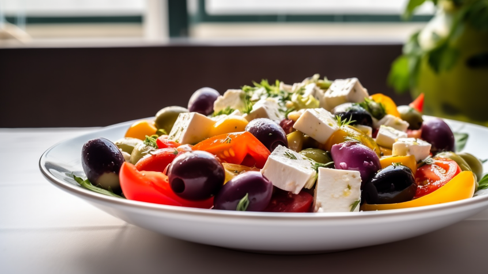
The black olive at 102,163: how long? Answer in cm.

About 3.3cm

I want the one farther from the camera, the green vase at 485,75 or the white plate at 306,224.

The green vase

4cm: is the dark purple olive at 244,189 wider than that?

Nope

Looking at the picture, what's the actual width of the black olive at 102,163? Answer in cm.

About 2.3cm

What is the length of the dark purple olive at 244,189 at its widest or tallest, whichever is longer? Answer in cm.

About 2.9cm

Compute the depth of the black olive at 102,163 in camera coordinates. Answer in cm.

About 42.5cm

